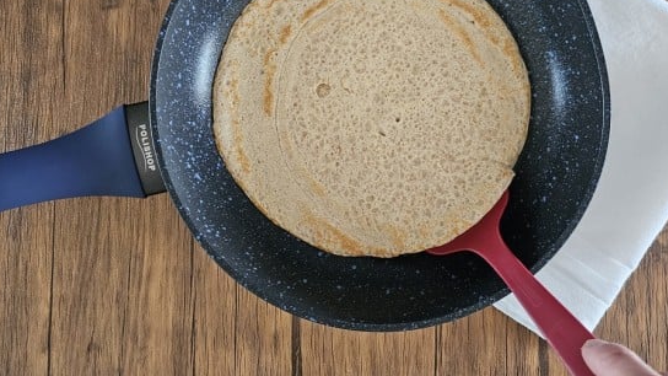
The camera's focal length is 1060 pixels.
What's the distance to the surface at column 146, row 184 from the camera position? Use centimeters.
55.9 centimeters.
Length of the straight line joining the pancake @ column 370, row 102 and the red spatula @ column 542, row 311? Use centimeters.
15.3 centimeters.
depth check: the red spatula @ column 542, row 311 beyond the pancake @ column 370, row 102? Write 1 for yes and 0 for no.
0
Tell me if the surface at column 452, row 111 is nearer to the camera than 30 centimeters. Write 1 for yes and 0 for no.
0
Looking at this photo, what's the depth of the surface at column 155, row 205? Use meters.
0.592 meters.
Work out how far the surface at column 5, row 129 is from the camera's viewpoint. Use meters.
0.596 meters.
